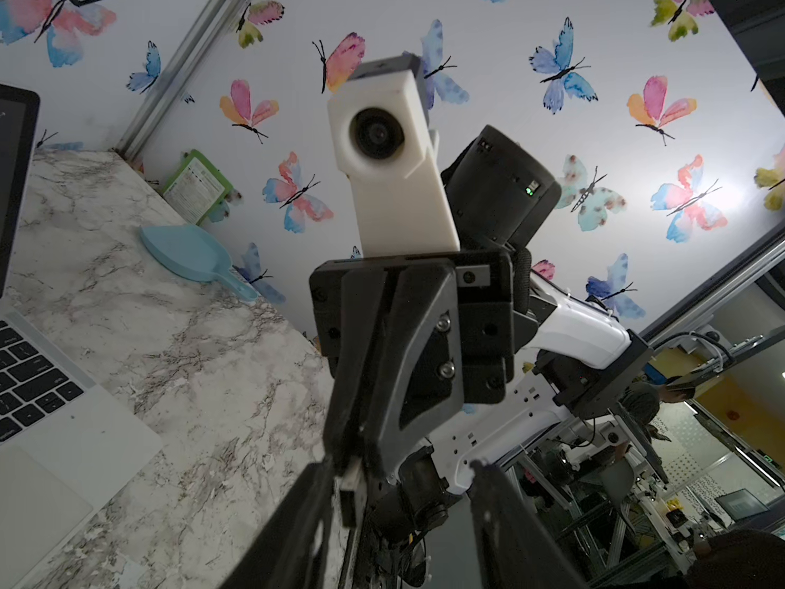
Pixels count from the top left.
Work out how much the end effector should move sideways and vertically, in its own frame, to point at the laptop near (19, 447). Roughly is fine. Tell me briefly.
Move 33 cm to the left and 17 cm down.
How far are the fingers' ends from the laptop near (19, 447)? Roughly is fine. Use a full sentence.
From the end effector fingertips to the laptop near (19, 447) it is 40 cm.
